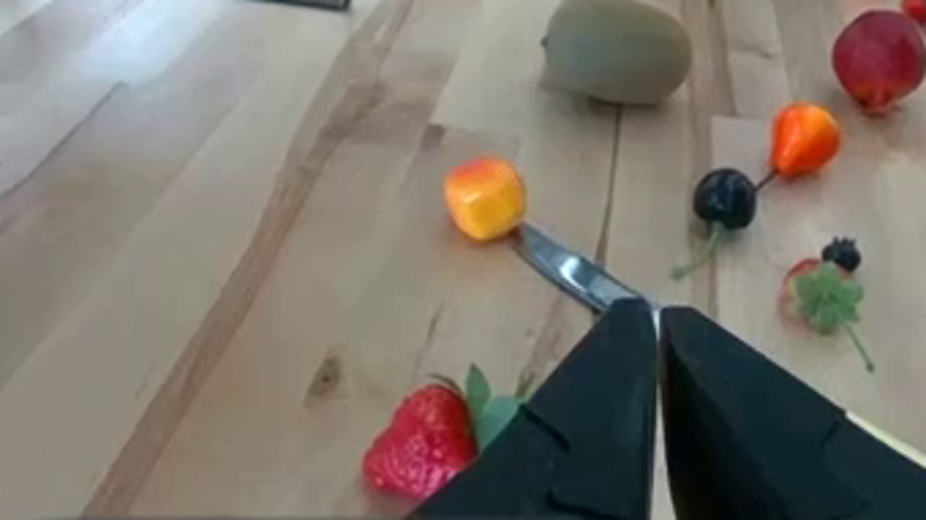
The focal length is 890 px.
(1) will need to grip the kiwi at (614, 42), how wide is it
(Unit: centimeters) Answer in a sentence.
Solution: To grasp the kiwi at (614, 42), the gripper must open about 4.8 cm.
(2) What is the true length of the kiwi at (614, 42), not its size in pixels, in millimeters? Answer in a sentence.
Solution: Tip to tip, the kiwi at (614, 42) measures about 70 mm.
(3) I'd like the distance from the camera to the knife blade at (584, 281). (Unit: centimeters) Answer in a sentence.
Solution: In this image, the depth of the knife blade at (584, 281) is roughly 32.4 cm.
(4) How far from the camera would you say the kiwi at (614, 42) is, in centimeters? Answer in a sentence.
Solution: The z-distance from the camera to the kiwi at (614, 42) is 41.4 cm.
